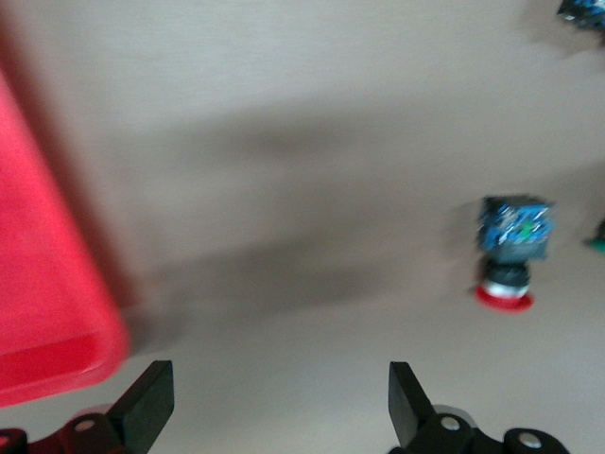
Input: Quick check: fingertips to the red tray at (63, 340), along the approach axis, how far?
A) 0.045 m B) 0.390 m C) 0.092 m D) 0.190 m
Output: C) 0.092 m
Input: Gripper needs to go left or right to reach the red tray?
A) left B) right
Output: A) left
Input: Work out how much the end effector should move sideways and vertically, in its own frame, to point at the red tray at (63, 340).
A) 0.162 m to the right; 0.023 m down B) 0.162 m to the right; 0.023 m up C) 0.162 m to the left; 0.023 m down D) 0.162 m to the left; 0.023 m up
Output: C) 0.162 m to the left; 0.023 m down
